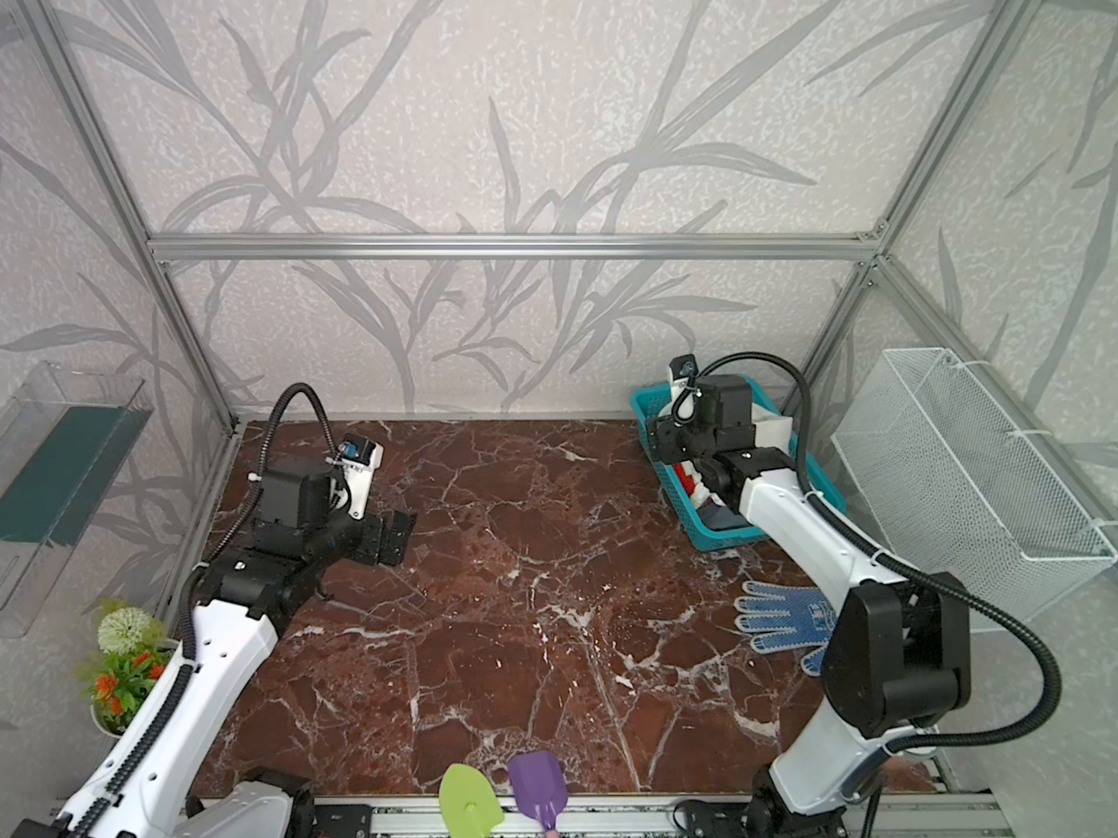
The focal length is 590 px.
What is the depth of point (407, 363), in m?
1.185
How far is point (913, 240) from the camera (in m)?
0.929
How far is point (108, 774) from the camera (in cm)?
40.5
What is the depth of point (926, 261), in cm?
90.6
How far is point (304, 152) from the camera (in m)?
0.880
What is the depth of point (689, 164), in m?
0.897
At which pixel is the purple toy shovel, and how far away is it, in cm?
(539, 779), 79.0 cm
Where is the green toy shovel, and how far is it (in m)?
(471, 814), 0.763 m
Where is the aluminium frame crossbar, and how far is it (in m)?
(808, 247), 0.970 m
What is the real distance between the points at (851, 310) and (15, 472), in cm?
131.3
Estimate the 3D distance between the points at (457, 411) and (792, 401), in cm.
70.9
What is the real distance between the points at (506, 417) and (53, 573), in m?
0.853
